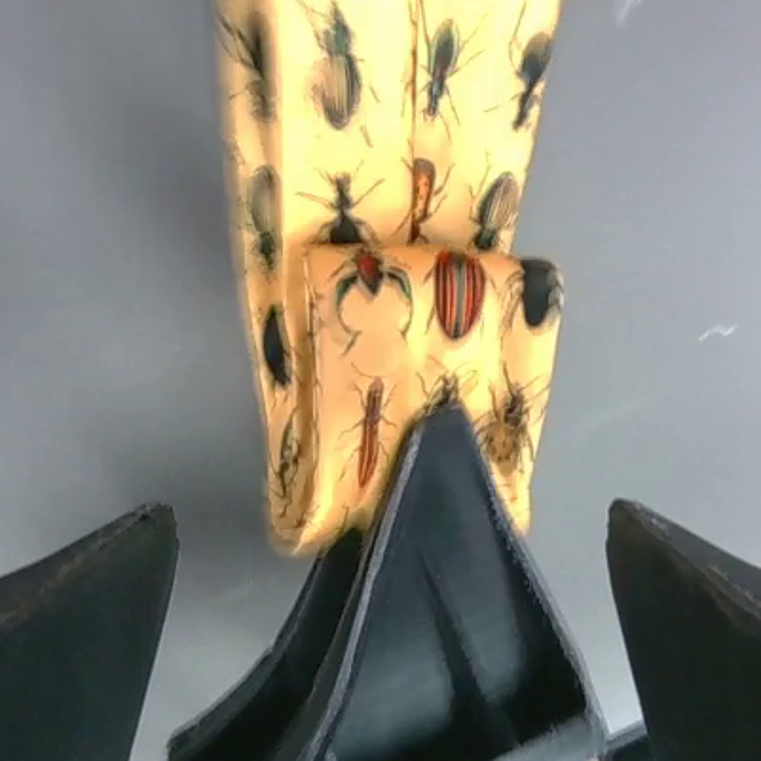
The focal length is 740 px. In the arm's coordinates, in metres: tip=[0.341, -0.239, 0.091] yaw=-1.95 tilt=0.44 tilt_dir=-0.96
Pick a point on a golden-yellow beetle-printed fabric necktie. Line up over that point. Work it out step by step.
Golden-yellow beetle-printed fabric necktie: pixel (367, 293)
Spot straight below the gripper: (324, 365)
Error right in the picture ≈ 0.004 m
Error up in the picture ≈ 0.035 m
Picture right, in the arm's axes = (cos(yaw), sin(yaw)) = (cos(-1.95), sin(-1.95)) = (-0.370, -0.929)
Picture up, in the arm's axes = (-sin(yaw), cos(yaw)) = (0.929, -0.370)
Move = error right · picture right + error up · picture up = 0.004 · (-0.370, -0.929) + 0.035 · (0.929, -0.370) = (0.031, -0.017) m
Target = tip + move = (0.341, -0.239) + (0.031, -0.017) = (0.372, -0.256) m
Distance to move = √(0.031² + (-0.017)²) = 0.035 m
Lined up before moving (within 0.02 m)? 0.035 ≥ 0.02, so no
